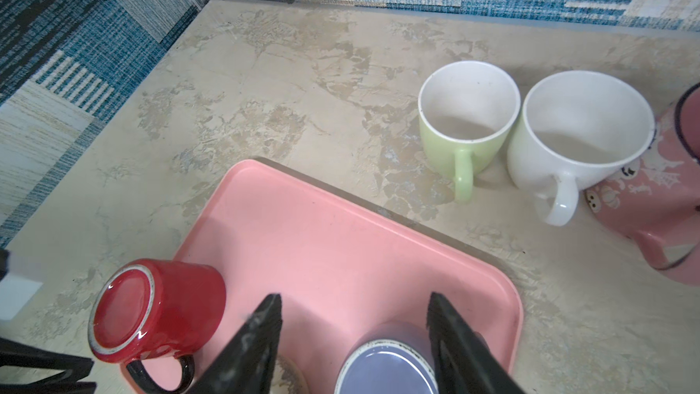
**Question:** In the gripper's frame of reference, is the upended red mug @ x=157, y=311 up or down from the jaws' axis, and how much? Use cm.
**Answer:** down 12.9 cm

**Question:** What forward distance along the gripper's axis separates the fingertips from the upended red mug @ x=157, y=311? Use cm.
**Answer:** 9.4 cm

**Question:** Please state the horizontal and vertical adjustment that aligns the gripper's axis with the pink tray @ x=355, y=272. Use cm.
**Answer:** right 0.3 cm, down 14.2 cm

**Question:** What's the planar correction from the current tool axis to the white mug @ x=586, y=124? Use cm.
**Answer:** right 21.4 cm, up 0.9 cm

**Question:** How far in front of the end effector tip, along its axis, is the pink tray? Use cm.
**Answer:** 14.5 cm

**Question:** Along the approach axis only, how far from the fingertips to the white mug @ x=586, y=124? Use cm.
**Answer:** 16.5 cm

